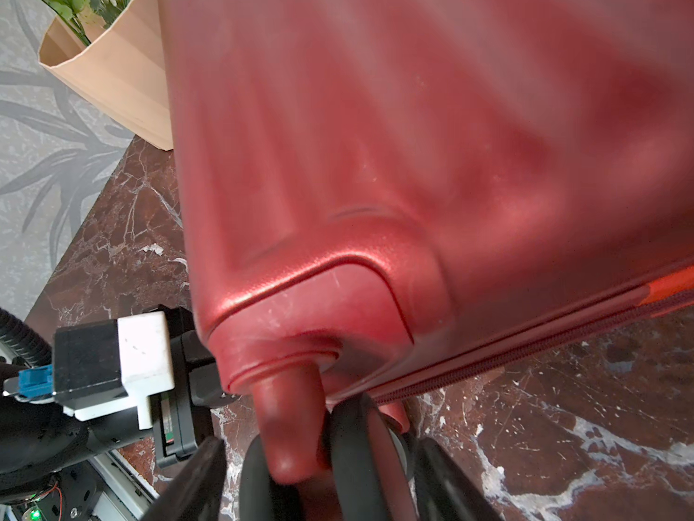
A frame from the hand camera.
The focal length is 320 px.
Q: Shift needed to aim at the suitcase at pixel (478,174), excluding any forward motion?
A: You point straight at the suitcase after moving 4.5 cm right and 7.1 cm up.
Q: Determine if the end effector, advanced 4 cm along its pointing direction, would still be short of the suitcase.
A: nope
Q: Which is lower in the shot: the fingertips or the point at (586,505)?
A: The point at (586,505) is lower in the shot.
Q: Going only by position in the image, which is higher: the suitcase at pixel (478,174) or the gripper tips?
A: The suitcase at pixel (478,174) is higher in the image.
